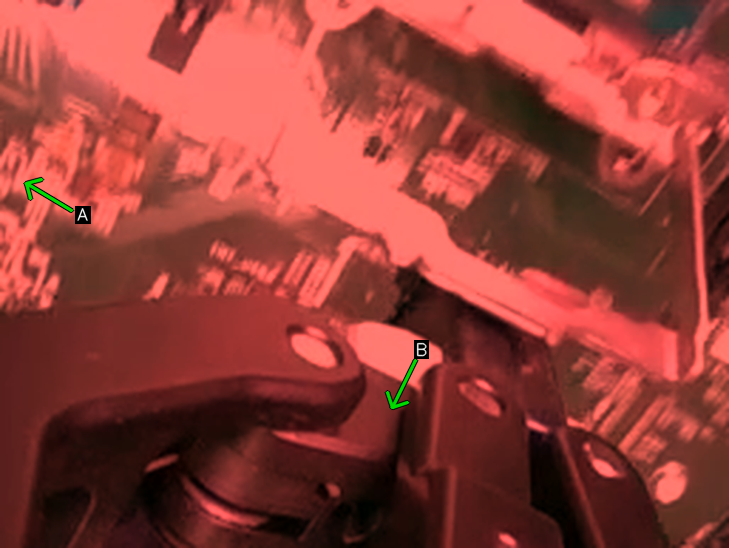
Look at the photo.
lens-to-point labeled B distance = 126 mm
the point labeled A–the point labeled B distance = 107 mm
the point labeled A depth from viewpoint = 207 mm
